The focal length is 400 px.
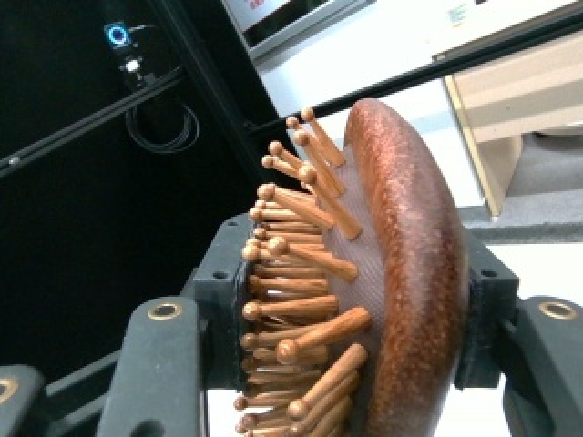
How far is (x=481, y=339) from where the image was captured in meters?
0.08

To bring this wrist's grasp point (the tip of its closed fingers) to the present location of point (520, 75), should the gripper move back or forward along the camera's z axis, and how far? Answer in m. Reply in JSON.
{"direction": "forward", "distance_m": 1.091}

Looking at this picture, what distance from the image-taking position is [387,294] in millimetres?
67

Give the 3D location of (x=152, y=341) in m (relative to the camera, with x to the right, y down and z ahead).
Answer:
(-0.023, 0.020, 0.065)

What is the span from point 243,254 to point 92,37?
1546 millimetres

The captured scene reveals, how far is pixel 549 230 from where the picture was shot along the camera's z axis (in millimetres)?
1323

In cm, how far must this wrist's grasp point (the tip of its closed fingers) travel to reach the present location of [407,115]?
145.7

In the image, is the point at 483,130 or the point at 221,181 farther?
the point at 221,181

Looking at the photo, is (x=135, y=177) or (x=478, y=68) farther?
(x=135, y=177)

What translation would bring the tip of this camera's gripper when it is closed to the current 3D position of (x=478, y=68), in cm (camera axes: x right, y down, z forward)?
(59.4, -49.5, 114.7)

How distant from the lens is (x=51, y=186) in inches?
49.21

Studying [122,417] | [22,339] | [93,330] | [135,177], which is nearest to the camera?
[122,417]

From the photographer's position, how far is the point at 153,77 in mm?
1443

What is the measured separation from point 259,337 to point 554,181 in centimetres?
177.8

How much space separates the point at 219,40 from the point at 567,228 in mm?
1370

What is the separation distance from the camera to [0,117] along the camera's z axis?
1163 mm

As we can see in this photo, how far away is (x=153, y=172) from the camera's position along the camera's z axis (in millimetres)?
1488

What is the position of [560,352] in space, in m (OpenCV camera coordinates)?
(0.042, 0.021, 0.060)

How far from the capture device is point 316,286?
0.296 ft

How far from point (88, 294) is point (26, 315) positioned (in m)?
0.18

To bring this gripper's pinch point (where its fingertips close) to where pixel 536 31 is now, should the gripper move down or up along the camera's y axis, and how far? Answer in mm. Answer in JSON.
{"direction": "up", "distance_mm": 419}

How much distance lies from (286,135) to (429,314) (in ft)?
4.85

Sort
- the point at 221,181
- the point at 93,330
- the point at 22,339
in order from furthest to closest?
the point at 221,181 > the point at 93,330 > the point at 22,339

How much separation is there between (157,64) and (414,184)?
1577 mm

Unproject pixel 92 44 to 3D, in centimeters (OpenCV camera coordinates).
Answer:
(-67.0, -58.6, 134.3)

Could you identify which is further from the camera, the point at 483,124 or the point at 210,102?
the point at 210,102

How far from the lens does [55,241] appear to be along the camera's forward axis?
1259 millimetres
